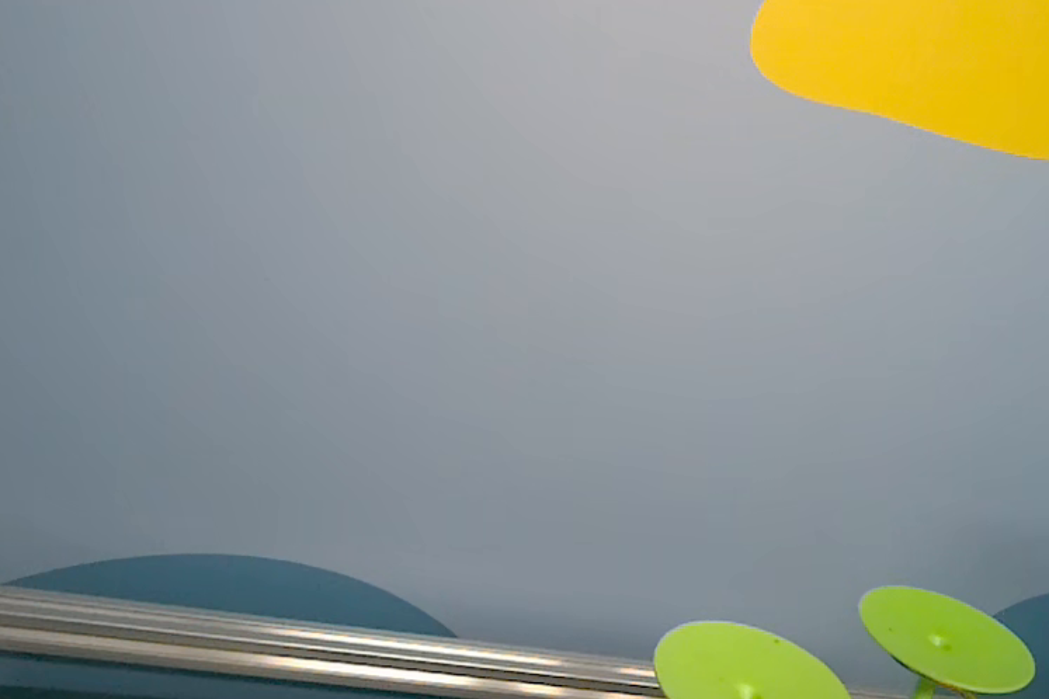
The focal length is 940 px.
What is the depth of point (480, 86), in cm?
56.5
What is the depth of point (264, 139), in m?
0.560
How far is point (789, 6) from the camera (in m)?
0.570
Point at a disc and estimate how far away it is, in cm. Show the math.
Location: (931, 629)
Endpoints: (859, 608), (1033, 672)
Span in the image = sqrt((1033 - 859)^2 + (672 - 608)^2) = 185 px
Physical span: about 7.6 cm
Depth = focal length * physical span / span in the image = 940 * 7.6 / 185 = 38.6 cm
